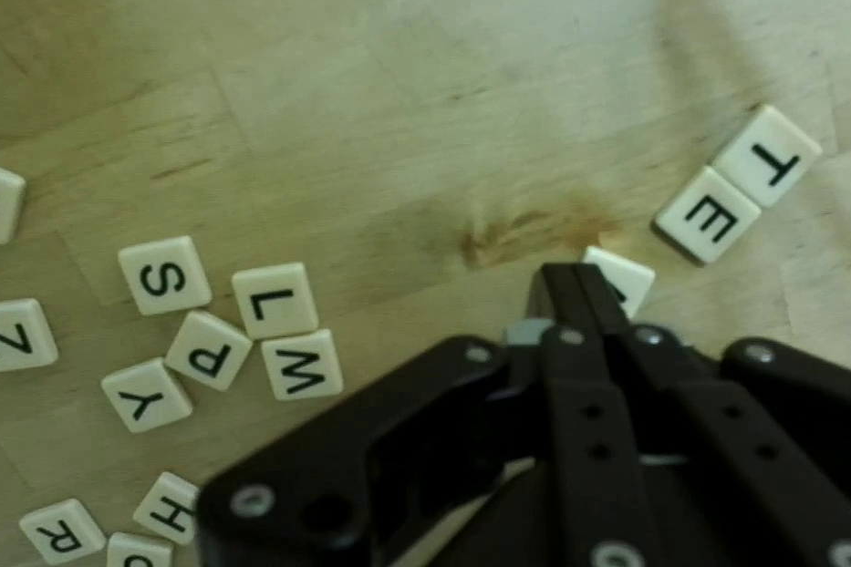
The tile at [208, 354]: how wide? A rough figure will do.
=> around 2 centimeters
Tell me the distance from the viewpoint to the tile at [208, 354]. A rough figure will do.
=> around 18 centimeters
